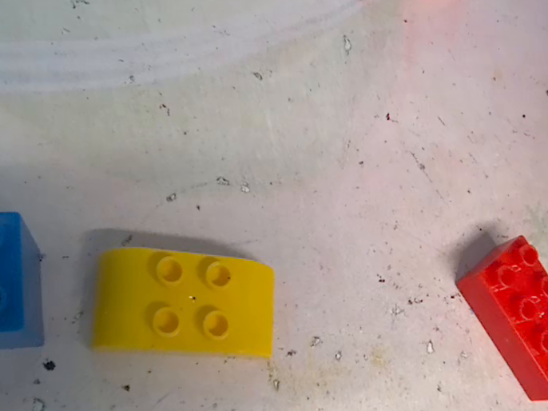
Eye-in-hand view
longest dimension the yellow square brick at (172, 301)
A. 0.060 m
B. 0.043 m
A
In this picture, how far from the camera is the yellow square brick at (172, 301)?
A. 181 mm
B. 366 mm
A
